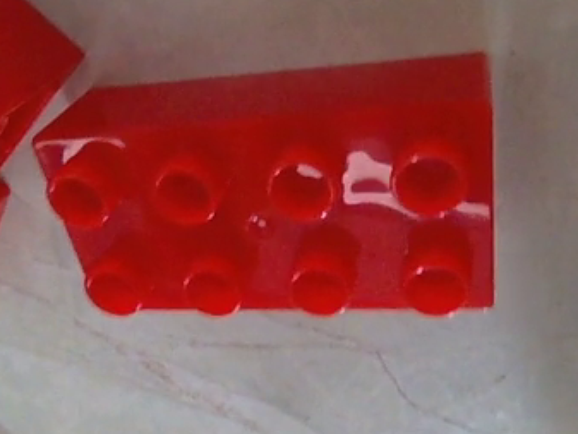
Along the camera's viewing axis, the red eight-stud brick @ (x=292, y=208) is 8.8cm out.
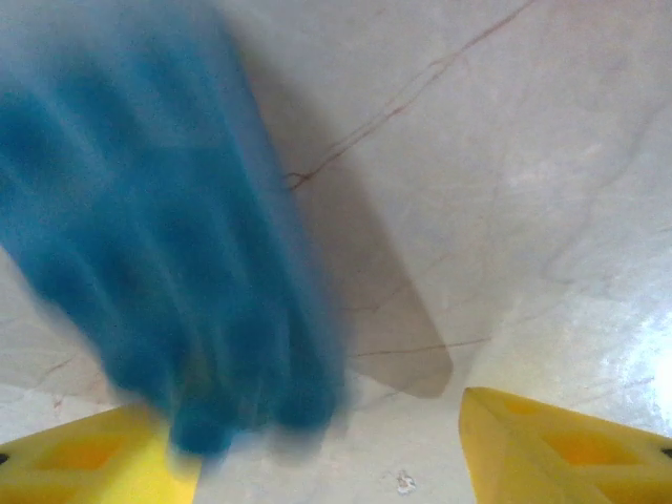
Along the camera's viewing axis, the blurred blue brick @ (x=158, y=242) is 6.9cm out.
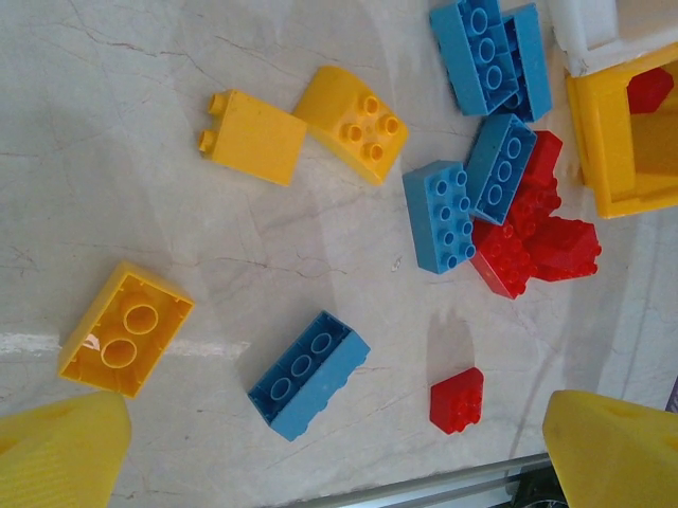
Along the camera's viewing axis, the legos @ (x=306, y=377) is 21.3cm out.
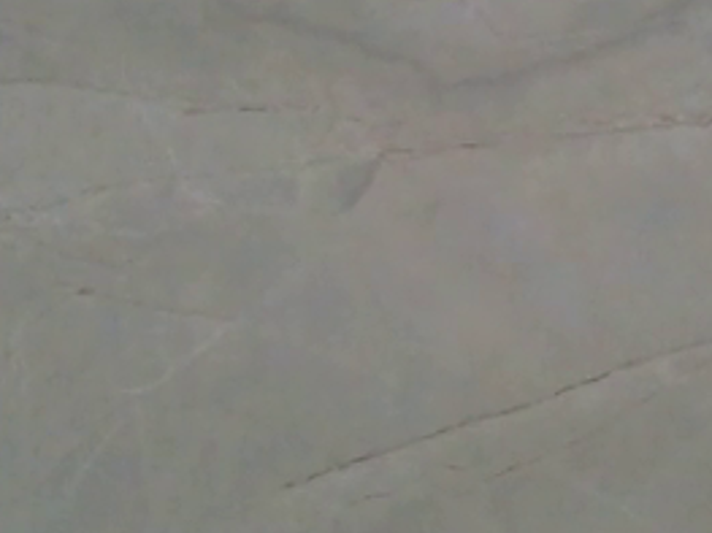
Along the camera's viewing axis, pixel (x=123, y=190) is 18.7cm out.
